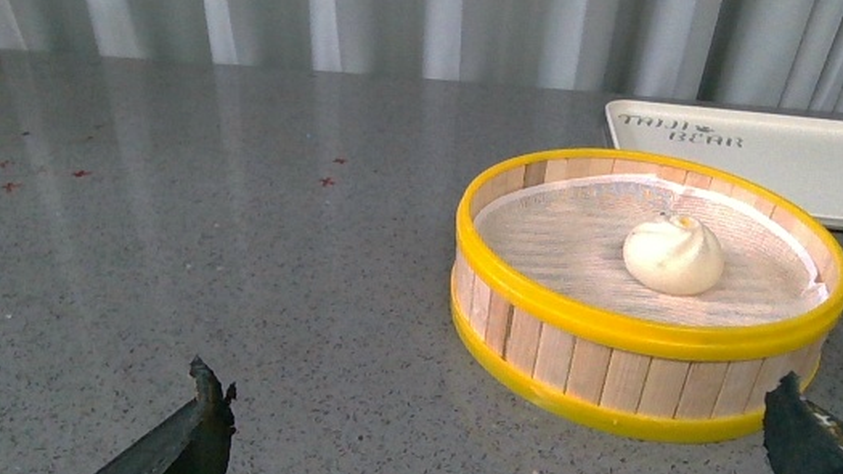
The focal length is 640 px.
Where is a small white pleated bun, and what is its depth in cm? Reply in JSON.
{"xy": [675, 256], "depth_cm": 36.9}
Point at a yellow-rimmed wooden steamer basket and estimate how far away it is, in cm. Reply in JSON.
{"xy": [644, 371], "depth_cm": 30.0}
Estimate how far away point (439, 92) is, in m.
0.797
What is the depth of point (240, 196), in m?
0.524
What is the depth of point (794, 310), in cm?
36.0
